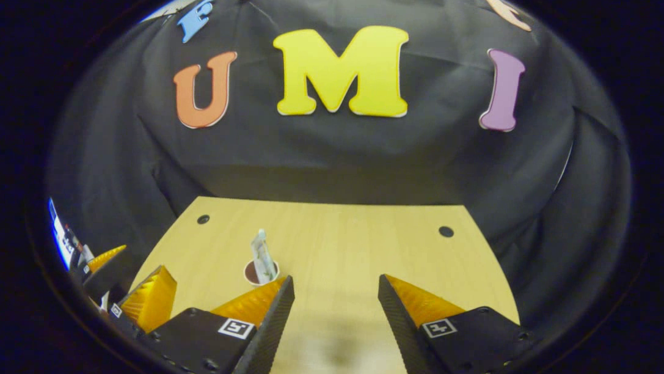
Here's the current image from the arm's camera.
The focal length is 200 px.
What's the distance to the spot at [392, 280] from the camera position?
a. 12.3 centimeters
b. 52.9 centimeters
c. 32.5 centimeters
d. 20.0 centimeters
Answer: a.
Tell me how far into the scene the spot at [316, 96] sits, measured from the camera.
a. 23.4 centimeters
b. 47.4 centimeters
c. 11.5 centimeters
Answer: b.
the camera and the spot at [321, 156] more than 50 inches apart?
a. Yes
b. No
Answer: b.
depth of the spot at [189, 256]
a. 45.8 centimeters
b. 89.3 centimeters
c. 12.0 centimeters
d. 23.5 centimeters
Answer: a.
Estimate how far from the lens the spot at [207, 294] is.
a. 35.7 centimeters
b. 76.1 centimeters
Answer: a.
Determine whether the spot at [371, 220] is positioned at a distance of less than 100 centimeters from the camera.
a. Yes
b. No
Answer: a.
